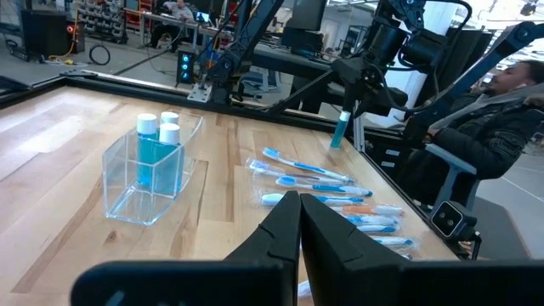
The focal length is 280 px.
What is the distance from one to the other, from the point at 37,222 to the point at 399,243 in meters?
0.42

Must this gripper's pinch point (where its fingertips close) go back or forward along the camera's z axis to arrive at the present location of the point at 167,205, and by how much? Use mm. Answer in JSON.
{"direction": "forward", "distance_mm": 230}

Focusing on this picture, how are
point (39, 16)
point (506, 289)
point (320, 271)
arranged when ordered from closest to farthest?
1. point (506, 289)
2. point (320, 271)
3. point (39, 16)

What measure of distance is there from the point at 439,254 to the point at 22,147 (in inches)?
23.39

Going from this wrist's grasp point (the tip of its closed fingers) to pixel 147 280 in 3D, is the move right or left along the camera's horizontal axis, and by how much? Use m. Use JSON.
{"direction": "left", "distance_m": 0.026}

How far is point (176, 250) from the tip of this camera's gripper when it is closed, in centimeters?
22.1

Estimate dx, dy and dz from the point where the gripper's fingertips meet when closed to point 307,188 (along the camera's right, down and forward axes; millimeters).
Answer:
(44, 36, 350)

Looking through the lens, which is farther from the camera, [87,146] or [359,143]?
[359,143]

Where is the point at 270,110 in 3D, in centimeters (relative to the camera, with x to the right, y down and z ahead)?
(-1.0, -12.0, 74.6)

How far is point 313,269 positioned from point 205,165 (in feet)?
1.25

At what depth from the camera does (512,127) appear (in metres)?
0.95

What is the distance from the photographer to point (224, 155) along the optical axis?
19.36 inches

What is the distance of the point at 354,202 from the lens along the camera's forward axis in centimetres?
44.3

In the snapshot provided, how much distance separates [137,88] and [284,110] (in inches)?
15.53

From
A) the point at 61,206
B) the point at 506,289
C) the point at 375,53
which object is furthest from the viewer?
the point at 375,53

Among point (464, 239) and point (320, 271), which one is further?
point (464, 239)

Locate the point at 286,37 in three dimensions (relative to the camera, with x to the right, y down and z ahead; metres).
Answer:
(0.065, -0.658, 1.538)

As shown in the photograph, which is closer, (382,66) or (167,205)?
(167,205)

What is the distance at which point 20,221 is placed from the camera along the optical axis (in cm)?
27.6

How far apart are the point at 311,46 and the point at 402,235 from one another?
131.8 cm

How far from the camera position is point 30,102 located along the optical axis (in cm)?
53.1

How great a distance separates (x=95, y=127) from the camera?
1.601ft

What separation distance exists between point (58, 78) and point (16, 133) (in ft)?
0.98

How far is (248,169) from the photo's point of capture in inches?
18.08

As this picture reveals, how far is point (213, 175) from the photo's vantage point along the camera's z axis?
42.1 cm

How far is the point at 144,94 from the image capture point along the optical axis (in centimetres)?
68.9

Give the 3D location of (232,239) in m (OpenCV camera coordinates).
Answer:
(-0.048, 0.095, 0.311)
